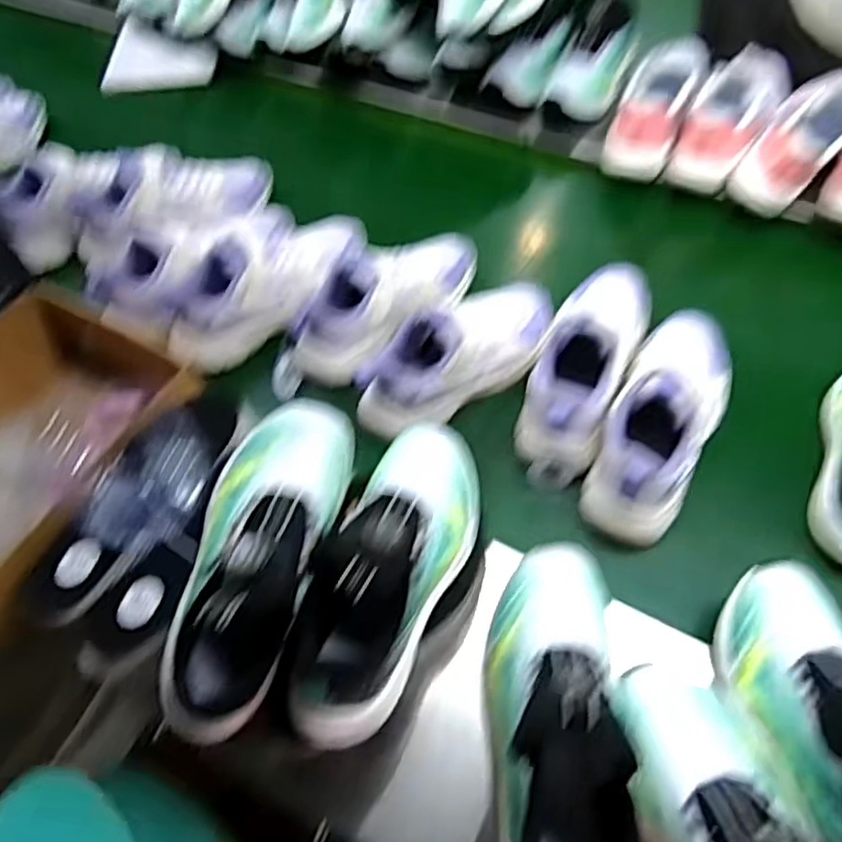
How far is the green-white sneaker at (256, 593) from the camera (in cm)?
45.9
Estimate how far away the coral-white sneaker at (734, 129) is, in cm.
86.2
